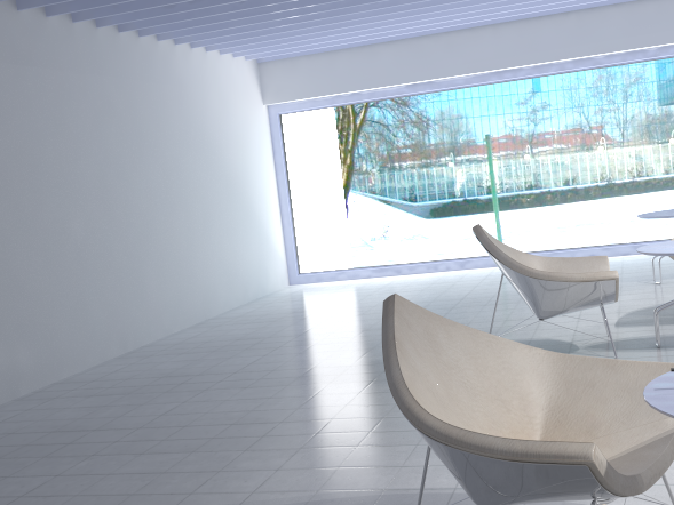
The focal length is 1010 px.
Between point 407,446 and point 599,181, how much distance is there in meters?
8.45

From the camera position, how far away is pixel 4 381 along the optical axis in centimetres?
609

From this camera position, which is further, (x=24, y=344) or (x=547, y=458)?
(x=24, y=344)

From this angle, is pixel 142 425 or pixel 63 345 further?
pixel 63 345

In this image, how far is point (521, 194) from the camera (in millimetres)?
12179

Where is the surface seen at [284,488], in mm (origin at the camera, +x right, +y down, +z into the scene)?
(-194, 871, 3703)

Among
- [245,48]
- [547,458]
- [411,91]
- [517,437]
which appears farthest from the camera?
[411,91]

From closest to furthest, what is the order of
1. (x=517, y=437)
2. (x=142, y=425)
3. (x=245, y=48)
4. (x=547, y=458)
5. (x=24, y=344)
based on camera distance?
(x=547, y=458) < (x=517, y=437) < (x=142, y=425) < (x=24, y=344) < (x=245, y=48)

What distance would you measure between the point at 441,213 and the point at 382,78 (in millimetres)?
2355

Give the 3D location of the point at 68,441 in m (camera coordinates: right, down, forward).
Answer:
(-1.31, 0.92, 4.86)

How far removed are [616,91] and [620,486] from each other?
1006 cm

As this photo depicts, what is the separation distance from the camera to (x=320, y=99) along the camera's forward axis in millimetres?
11033

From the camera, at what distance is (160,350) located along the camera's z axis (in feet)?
24.7

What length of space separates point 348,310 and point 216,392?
3.04 m

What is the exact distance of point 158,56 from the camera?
8.65 m

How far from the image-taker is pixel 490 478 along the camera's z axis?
2.41 m

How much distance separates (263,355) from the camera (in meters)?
6.73

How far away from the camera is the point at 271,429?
4649 mm

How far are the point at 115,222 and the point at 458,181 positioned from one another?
18.7 ft

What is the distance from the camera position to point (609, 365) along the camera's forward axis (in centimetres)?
301

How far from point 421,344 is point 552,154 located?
956 centimetres

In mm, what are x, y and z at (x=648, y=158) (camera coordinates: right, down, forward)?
(3534, -1068, 11754)

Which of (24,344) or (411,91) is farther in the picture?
(411,91)
